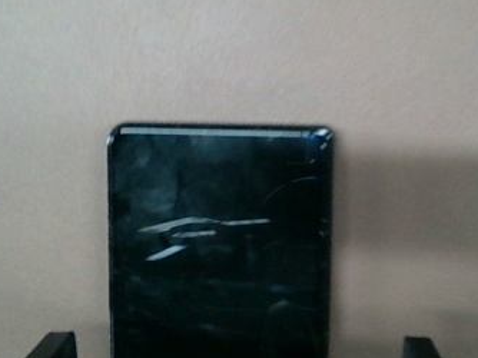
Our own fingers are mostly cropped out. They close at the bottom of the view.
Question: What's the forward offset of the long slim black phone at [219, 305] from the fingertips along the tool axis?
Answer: The remaining forward travel before the fingers are even with the long slim black phone at [219, 305] is 1.9 cm.

